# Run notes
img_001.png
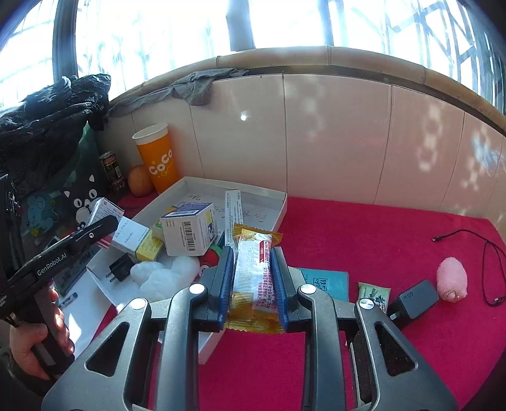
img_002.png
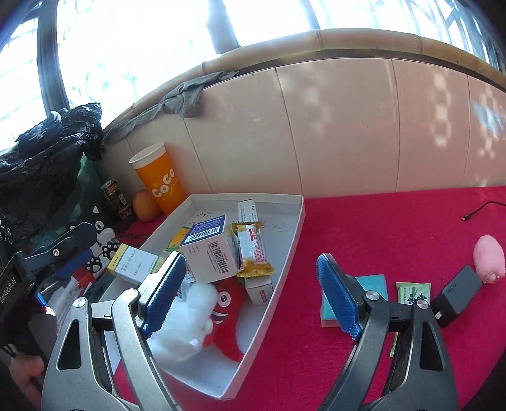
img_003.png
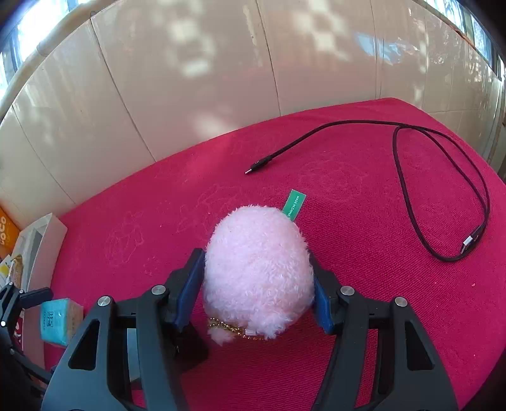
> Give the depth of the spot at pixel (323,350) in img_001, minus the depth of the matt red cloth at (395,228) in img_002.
-19.8 cm.
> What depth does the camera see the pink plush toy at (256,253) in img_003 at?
8.6 cm.
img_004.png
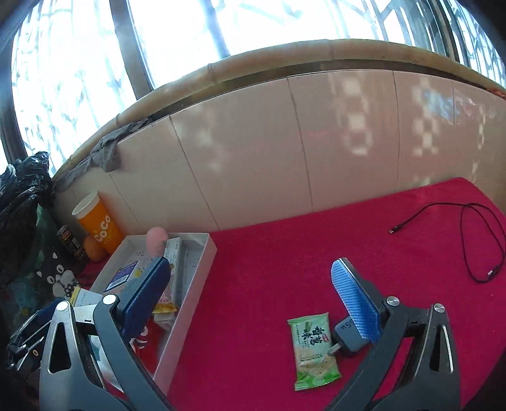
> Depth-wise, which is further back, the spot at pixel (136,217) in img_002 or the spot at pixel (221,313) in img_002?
The spot at pixel (136,217) in img_002.
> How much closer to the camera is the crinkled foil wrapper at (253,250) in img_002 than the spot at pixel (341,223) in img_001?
12.5 cm.
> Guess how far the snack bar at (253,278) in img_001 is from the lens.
10.3 cm.
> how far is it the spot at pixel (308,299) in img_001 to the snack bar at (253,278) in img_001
3.8 cm.
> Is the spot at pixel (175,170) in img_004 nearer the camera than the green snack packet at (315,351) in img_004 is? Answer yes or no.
No.
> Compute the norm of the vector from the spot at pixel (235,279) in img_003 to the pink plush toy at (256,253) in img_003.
1.5 cm.
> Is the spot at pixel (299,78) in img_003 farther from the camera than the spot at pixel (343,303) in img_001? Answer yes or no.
Yes.
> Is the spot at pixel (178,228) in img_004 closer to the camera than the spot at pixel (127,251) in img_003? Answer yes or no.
No.
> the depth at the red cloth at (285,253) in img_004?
31.0 cm.
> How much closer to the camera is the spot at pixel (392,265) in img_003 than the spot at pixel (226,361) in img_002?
6.4 cm.
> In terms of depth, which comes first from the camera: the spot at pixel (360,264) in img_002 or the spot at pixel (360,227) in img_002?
The spot at pixel (360,264) in img_002.
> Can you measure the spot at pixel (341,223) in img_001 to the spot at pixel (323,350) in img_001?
31.9 cm.
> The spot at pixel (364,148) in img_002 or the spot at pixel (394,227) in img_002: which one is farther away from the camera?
The spot at pixel (364,148) in img_002.
